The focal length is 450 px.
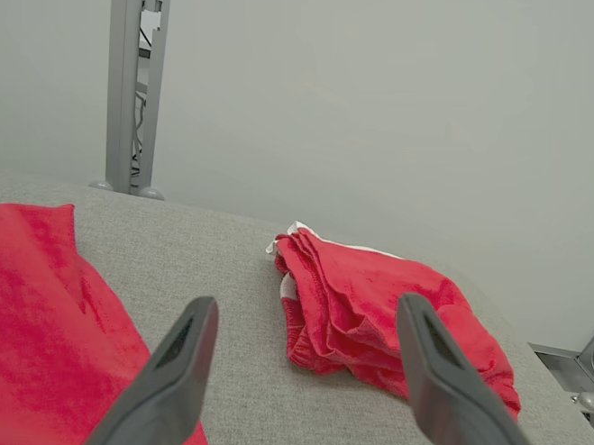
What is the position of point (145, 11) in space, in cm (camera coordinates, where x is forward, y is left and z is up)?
(58.3, 19.8, 27.5)

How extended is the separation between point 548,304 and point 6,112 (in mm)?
987

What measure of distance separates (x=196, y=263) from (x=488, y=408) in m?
0.274

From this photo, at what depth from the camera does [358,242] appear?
0.766 meters

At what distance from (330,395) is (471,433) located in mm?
191

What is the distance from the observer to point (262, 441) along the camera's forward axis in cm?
20.8

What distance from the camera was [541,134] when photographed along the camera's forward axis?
69.2 centimetres

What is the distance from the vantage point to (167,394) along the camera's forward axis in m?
0.077

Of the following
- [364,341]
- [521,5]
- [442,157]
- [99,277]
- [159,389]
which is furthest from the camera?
[442,157]

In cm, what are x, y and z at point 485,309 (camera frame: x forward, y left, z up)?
(40.5, -17.2, -8.0)

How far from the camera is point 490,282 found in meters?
0.832

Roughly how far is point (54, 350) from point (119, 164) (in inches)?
20.42

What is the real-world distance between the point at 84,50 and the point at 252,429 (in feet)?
1.840

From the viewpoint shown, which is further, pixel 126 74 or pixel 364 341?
pixel 126 74

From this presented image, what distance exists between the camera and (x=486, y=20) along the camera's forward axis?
23.96 inches

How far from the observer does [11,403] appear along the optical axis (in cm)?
17.8

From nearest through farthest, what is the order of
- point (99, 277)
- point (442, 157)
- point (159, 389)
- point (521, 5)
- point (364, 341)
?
point (159, 389) → point (364, 341) → point (99, 277) → point (521, 5) → point (442, 157)

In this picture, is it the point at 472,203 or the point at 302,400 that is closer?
the point at 302,400

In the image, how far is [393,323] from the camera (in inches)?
9.76

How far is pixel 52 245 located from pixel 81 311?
2.08 inches

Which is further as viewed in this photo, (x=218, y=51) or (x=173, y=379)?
(x=218, y=51)

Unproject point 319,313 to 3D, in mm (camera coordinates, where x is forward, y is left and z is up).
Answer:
(244, -12, -50)

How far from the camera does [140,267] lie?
0.989ft
